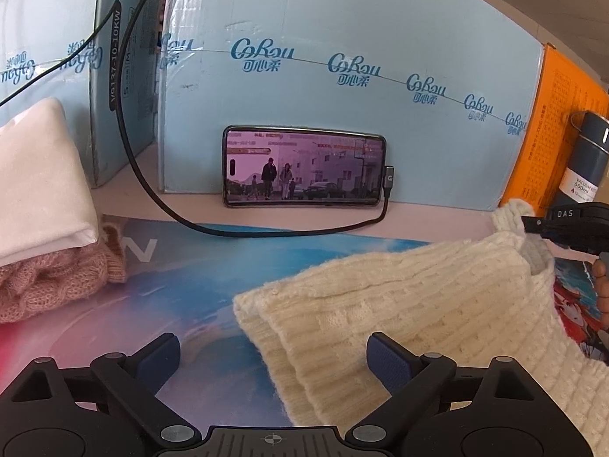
* **the phone physical width:** 0.073 m
* **the light blue box at (344, 66)–the phone at (303, 168) distance:** 0.108 m
* **depth reading for the light blue box:** 0.263 m
